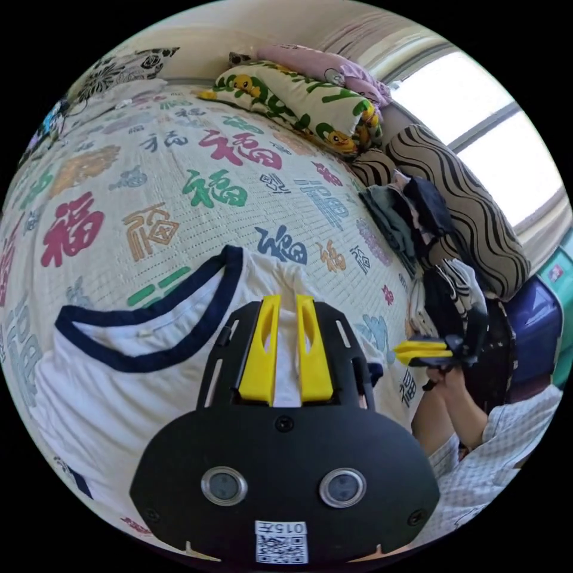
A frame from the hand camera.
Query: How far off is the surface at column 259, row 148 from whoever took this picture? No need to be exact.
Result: 399 millimetres
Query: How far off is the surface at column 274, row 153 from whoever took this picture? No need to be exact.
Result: 428 millimetres
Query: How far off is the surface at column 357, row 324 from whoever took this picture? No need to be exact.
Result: 319 millimetres
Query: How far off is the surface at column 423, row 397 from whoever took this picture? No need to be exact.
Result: 405 millimetres
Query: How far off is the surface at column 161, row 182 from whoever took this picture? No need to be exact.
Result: 216 millimetres
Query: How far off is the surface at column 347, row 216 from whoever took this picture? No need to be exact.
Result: 474 millimetres
